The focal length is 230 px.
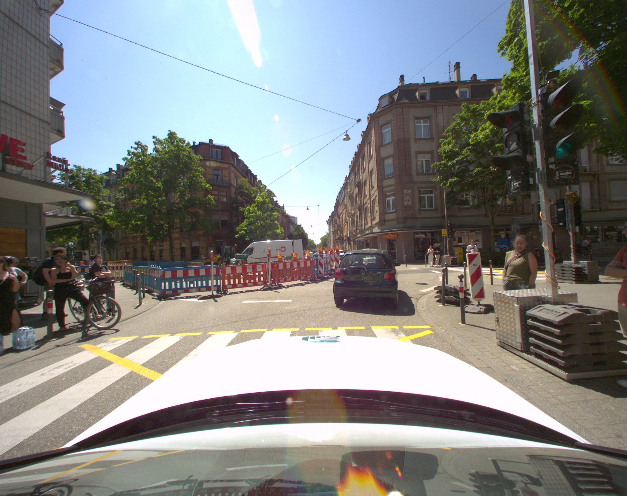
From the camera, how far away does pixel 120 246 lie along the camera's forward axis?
44035 mm

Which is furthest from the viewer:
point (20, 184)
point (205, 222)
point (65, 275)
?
point (205, 222)

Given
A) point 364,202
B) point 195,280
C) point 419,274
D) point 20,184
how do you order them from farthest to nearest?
point 364,202 > point 195,280 > point 419,274 > point 20,184

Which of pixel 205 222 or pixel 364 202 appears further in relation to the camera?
pixel 364 202

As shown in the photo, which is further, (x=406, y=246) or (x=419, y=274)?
(x=406, y=246)

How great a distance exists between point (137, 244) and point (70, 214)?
33169 millimetres

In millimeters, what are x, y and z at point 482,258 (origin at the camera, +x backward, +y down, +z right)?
(-17289, 847, 12146)

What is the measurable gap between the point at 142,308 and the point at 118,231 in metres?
50.4

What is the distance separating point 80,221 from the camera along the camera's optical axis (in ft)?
41.8

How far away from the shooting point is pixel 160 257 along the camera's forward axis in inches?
1556

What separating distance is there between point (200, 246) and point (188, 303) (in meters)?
31.1

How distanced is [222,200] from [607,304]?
44.4 metres

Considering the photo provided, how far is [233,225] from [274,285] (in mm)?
26758

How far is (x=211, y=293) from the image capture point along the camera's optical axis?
867 centimetres

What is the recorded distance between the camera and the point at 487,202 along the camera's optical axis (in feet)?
68.1

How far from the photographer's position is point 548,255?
17.1 meters

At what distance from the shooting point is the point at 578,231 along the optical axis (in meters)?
23.8

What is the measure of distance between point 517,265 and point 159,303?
953 centimetres

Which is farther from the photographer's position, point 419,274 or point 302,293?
point 419,274

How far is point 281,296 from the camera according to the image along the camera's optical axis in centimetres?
776

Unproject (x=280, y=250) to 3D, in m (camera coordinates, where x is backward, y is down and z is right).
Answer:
(-20.95, 0.34, -3.31)

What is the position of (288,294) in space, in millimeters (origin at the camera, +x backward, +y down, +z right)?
(-8022, 1615, -1004)

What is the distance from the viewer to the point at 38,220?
8.19 metres
